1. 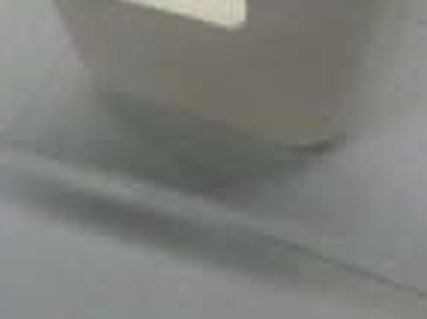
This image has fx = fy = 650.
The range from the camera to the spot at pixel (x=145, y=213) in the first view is 18.8 centimeters.
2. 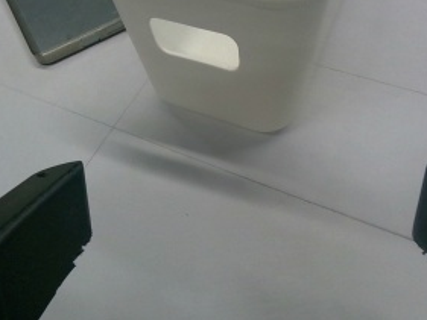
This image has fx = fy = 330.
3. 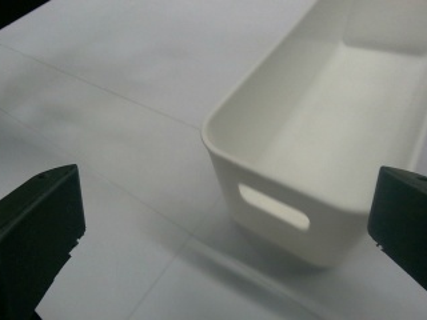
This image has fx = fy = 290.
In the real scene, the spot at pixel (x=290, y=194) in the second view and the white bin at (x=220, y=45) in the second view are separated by 11.5 centimeters, point to point.
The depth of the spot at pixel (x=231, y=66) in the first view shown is 16.3 centimeters.
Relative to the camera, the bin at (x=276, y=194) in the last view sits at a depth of 14.1 centimeters.
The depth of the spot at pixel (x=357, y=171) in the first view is 18.9 centimeters.
